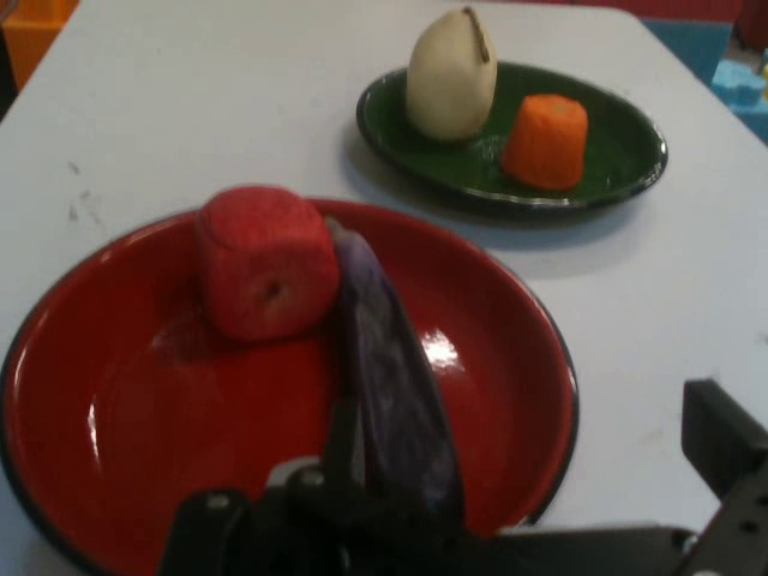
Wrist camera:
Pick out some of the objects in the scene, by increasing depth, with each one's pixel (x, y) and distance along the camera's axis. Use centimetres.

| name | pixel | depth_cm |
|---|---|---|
| purple eggplant | [411, 455] | 28.1 |
| red bowl | [121, 403] | 32.7 |
| red block | [269, 270] | 34.3 |
| white pear | [453, 66] | 50.8 |
| green plate | [627, 154] | 53.9 |

